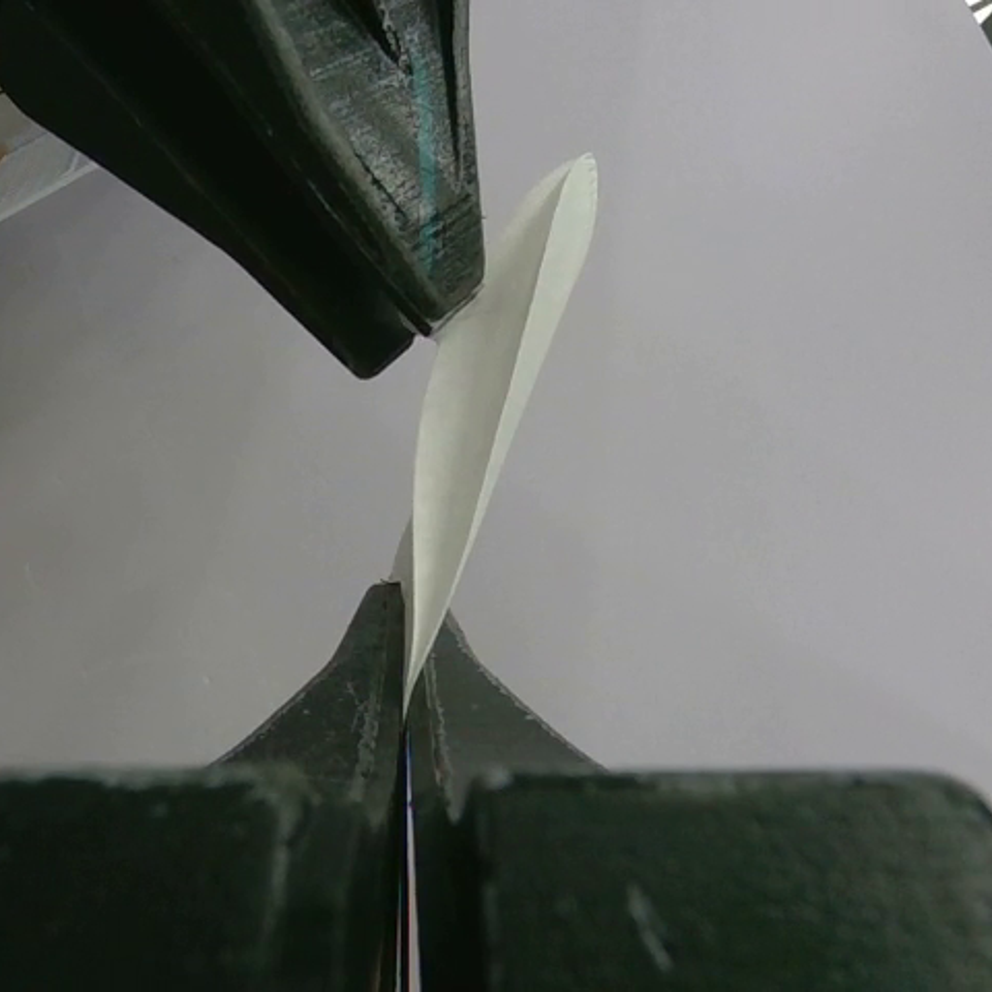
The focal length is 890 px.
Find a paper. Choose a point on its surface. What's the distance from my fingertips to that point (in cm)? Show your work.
Where the fingertips would meet: pixel (403, 603), depth: about 14.9 cm
Paper: pixel (494, 339), depth: about 13.3 cm
Forward = object depth - fingertip depth = 13.3 - 14.9 = -1.6 cm
Right of the fingertips: about 1.4 cm
Down from the fingertips: about -4.1 cm
Total distance = sqrt(forward^2 + right^2 + down^2) = sqrt((-1.6)^2 + 1.4^2 + (-4.1)^2) = 4.6 cm
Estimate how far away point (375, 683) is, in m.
0.100
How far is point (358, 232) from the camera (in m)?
0.116
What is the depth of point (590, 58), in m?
0.678
